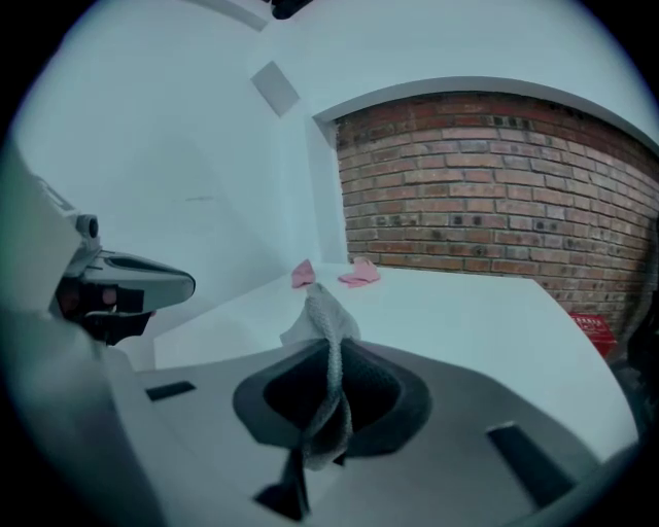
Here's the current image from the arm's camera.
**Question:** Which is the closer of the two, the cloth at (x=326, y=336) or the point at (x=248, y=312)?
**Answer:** The cloth at (x=326, y=336).

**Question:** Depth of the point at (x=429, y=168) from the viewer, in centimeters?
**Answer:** Roughly 49.9 cm.

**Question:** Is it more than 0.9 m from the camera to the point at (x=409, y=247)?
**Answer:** No.

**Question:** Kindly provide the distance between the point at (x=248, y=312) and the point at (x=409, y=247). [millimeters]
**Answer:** Roughly 635 mm.

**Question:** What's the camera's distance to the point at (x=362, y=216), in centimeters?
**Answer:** Roughly 70.4 cm.

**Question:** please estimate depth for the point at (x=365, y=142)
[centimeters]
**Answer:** Roughly 58.7 cm.

